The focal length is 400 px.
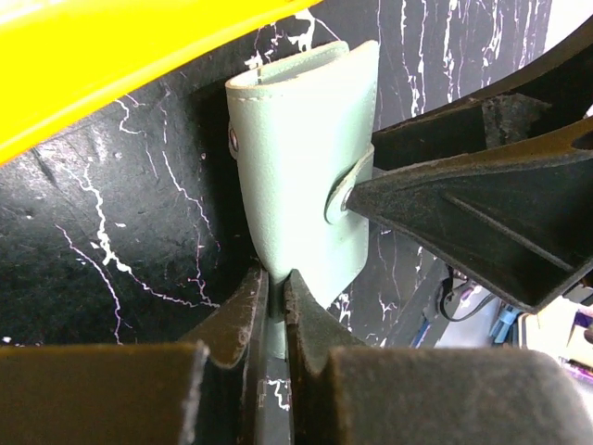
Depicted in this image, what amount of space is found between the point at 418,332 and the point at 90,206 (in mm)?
336

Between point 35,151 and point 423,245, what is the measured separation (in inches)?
5.19

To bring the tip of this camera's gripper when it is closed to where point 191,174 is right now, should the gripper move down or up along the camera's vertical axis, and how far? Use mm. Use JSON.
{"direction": "up", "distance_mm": 34}

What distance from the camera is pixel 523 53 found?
0.435 m

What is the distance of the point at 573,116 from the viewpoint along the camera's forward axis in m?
0.162

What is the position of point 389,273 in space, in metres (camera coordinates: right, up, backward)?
(0.063, -0.035, -0.275)

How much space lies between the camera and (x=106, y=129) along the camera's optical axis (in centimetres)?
9.7

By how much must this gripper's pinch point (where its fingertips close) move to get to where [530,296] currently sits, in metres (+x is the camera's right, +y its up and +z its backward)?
(0.095, -0.008, -0.001)

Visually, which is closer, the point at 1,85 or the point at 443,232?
the point at 1,85

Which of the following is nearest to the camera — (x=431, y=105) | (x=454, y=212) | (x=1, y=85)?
(x=1, y=85)

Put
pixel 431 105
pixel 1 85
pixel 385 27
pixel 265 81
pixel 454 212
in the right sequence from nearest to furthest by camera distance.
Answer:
pixel 1 85 → pixel 265 81 → pixel 454 212 → pixel 385 27 → pixel 431 105

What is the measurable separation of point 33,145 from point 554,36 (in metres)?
0.642

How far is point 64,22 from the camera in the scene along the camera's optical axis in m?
0.081

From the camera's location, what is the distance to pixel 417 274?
1.063ft

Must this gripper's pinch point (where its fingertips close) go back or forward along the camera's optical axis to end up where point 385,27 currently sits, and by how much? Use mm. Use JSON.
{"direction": "forward", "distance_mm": 45}

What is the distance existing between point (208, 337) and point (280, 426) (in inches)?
5.81

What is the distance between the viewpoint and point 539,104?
0.533ft

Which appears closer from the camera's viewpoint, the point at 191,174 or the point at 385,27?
the point at 191,174

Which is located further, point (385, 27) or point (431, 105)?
point (431, 105)

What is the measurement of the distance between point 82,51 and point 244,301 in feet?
0.228

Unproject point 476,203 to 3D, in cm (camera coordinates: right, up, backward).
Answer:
(6.4, 0.7, -14.5)

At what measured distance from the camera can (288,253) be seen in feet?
0.444

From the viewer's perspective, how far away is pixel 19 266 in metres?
0.088

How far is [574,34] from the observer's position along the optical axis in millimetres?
159

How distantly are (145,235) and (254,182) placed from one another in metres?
0.035

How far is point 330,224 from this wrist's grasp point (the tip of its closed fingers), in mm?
28

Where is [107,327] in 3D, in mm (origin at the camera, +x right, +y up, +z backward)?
(-53, -30, -110)
